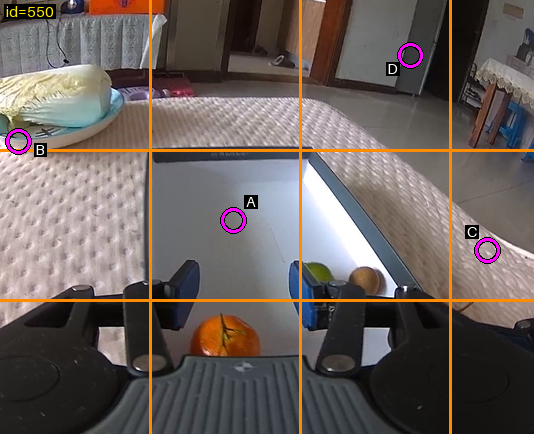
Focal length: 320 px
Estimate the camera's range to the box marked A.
11.0 inches
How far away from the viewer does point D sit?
105.4 inches
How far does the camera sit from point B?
10.7 inches
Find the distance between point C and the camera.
12.2 inches
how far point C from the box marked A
11.5 inches
